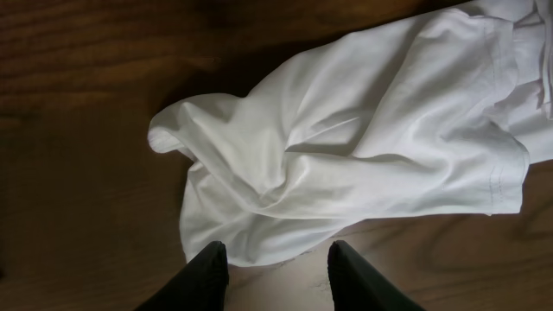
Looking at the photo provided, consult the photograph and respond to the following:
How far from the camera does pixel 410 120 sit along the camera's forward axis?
201 millimetres

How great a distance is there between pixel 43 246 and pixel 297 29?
27.5 centimetres

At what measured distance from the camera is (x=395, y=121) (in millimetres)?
203

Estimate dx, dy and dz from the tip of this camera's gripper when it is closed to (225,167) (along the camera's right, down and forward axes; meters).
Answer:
(-0.039, -0.026, 0.116)

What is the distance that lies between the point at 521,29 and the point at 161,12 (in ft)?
0.89

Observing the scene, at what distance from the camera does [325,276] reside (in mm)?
259

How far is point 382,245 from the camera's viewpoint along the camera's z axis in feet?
0.84

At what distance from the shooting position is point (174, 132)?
0.660 ft

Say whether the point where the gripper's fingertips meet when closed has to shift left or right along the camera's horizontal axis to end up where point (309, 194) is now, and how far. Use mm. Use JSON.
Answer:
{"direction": "right", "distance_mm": 25}

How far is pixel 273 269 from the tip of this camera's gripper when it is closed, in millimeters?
173

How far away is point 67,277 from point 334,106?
270 millimetres

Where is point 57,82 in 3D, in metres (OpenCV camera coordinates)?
(-0.167, -0.056, 0.209)

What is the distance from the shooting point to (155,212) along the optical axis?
0.23 meters

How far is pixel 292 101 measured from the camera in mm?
209

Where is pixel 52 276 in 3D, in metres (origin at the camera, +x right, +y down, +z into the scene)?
(-0.196, 0.104, 0.240)

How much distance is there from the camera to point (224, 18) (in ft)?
0.68

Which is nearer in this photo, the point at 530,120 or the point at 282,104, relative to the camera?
the point at 282,104

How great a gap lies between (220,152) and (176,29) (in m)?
0.10

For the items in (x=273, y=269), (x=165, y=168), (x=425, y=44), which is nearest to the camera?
(x=425, y=44)

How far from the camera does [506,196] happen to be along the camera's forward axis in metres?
0.23

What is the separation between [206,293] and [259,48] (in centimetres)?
18.5

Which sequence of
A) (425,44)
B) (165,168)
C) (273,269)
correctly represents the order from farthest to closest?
(273,269) → (165,168) → (425,44)

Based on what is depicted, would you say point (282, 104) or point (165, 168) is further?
point (165, 168)

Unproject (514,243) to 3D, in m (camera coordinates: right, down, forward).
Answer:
(0.226, 0.083, 0.266)

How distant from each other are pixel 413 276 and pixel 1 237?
1.191ft

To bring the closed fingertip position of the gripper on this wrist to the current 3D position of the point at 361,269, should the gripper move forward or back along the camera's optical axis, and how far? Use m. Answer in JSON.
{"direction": "back", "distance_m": 0.024}
